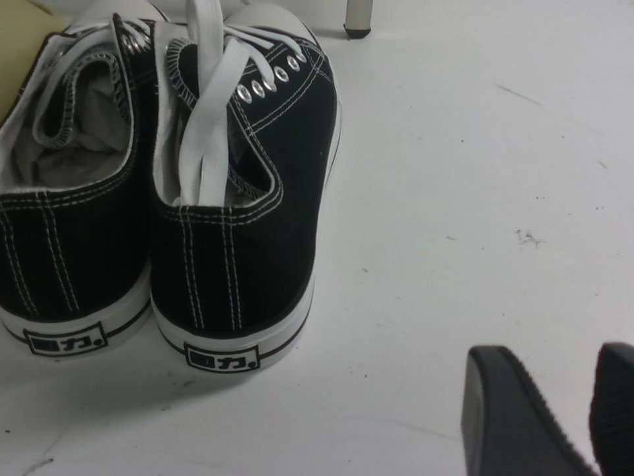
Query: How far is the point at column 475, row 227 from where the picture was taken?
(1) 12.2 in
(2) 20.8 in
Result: (1) 12.2 in
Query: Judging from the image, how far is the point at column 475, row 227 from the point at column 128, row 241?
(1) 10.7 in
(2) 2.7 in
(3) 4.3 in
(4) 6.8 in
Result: (4) 6.8 in
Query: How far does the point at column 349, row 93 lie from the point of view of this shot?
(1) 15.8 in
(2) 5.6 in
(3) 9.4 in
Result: (1) 15.8 in
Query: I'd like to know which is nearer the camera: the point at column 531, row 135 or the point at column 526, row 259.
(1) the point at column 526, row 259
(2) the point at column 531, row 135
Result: (1) the point at column 526, row 259
